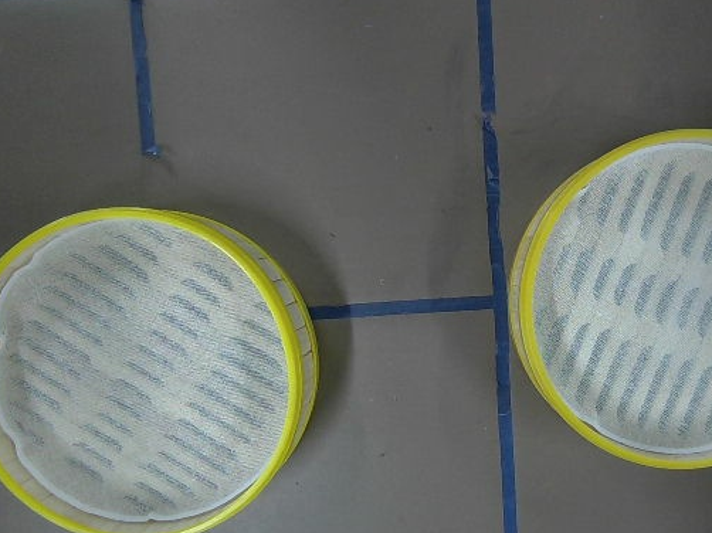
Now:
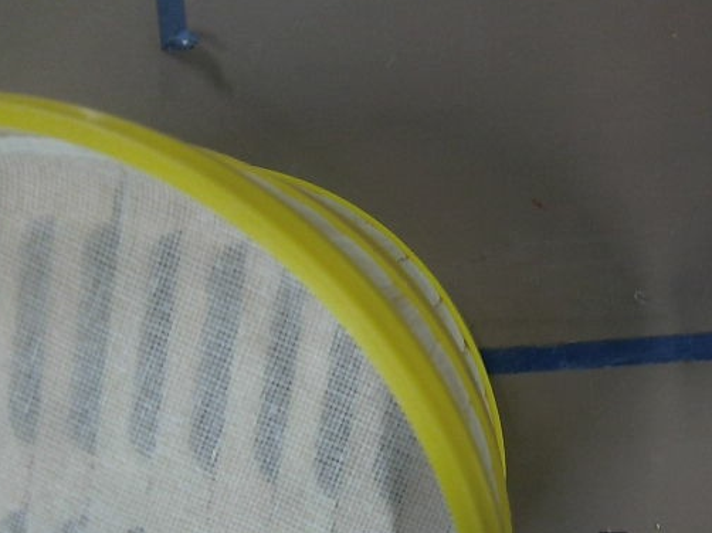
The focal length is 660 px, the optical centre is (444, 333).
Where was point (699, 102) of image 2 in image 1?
[408, 189]
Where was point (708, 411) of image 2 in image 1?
[417, 339]
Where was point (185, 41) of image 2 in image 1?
[154, 152]
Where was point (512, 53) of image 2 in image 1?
[318, 162]
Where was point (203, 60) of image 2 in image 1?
[164, 160]
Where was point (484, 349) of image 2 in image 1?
[309, 307]
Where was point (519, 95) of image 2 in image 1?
[322, 183]
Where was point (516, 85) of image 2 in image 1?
[321, 178]
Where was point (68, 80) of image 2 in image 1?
[93, 167]
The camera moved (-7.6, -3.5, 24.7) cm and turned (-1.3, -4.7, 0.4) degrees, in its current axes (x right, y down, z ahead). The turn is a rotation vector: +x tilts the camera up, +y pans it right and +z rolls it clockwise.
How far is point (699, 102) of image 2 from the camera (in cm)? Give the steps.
Match in image 1: (408, 189)
Lens distortion: small
With the camera's turn undone = (408, 189) rotated by (1.3, 4.7, -0.4) degrees = (461, 173)
Parallax in x = 461 − 699 = -238 px
Pixels from centre = 461 − 444 = 17 px
Depth = (focal length × move right − pixels from centre × move ahead) / parallax = (660 × (-7.6) − 17 × 24.7) / (-238) = (-5016 − 419.9) / (-238) = -5435.9 / (-238) = 22.8 cm
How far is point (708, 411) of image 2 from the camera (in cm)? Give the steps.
Match in image 1: (417, 339)
Lens distortion: small
With the camera's turn undone = (417, 339) rotated by (1.3, 4.7, -0.4) degrees = (471, 324)
Parallax in x = 471 − 708 = -237 px
Pixels from centre = 471 − 444 = 27 px
Depth = (focal length × move right − pixels from centre × move ahead) / parallax = (660 × (-7.6) − 27 × 24.7) / (-237) = (-5016 − 666.9) / (-237) = -5682.9 / (-237) = 24.0 cm
